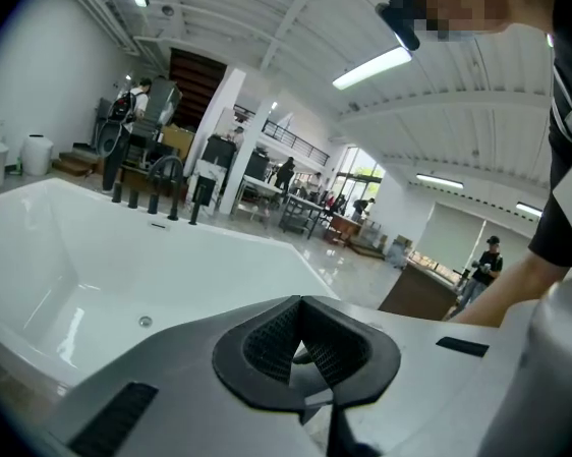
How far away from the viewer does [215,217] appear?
7.999 feet

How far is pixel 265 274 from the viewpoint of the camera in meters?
0.866

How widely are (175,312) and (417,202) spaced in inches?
248.14

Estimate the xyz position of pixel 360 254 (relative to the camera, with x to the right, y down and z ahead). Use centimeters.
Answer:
(210.3, 76.6, 404.3)

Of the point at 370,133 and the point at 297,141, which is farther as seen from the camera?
the point at 297,141

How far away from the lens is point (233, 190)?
2.706 metres

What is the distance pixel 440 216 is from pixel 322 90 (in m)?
5.130

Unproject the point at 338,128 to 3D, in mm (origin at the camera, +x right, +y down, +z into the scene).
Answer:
(1157, -2263, 2976)

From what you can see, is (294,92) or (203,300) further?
(294,92)

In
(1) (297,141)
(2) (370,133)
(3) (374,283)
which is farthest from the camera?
(1) (297,141)

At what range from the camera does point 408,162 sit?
9.930 ft

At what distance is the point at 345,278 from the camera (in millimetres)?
2337

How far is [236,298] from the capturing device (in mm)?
848

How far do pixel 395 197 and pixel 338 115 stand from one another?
3.725 m

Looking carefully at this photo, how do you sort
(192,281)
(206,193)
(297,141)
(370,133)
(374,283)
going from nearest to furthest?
(192,281) < (206,193) < (374,283) < (370,133) < (297,141)

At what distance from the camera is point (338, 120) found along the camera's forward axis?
2840 millimetres

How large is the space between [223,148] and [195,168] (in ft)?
2.922

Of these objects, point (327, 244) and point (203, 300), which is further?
point (327, 244)

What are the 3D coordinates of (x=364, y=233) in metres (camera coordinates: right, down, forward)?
(2.991, 0.211, 5.428)

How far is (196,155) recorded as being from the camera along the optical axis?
2602mm

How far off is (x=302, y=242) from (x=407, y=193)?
441.1 centimetres

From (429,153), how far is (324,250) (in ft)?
10.562

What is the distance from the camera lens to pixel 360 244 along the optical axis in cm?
447.4
